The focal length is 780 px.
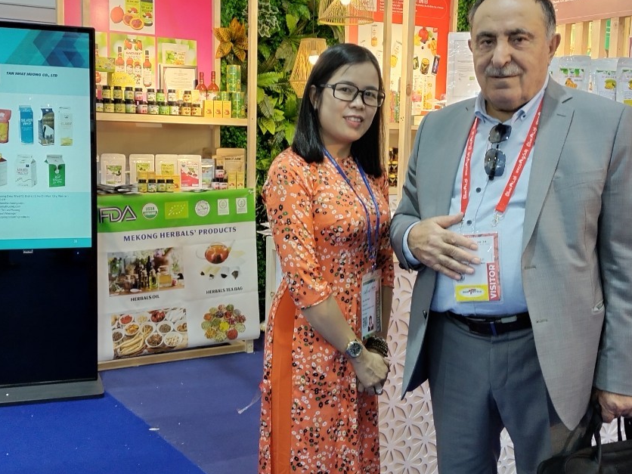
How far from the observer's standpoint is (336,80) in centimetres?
216

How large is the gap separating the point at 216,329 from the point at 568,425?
4047 mm

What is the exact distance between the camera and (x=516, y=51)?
1.90 meters

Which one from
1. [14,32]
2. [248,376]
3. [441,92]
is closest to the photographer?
[14,32]

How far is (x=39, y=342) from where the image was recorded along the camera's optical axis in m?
4.65

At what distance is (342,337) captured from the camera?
85.0 inches

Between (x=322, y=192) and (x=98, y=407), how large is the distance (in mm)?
2970

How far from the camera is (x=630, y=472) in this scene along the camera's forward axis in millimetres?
1833

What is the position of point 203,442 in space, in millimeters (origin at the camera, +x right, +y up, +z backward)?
(-585, -1070, -4076)

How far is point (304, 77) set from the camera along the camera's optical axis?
266 inches

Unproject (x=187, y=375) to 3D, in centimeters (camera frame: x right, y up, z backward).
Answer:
(-87, -94, -530)

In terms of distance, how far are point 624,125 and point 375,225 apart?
28.5 inches

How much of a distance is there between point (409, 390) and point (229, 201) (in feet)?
12.1

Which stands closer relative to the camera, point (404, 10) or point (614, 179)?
point (614, 179)

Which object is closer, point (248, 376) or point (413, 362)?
point (413, 362)

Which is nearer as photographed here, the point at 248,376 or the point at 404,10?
the point at 404,10

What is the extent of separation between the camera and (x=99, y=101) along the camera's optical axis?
5479 millimetres

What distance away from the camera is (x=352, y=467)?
2306mm

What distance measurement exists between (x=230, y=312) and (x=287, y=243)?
376 cm

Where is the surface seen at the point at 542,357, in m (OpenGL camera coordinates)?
(0.54, -0.29, -1.88)

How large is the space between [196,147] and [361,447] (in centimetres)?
441

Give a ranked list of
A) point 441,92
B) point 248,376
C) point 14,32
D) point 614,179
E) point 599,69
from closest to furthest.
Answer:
1. point 614,179
2. point 599,69
3. point 14,32
4. point 248,376
5. point 441,92

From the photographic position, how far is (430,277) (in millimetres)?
2078
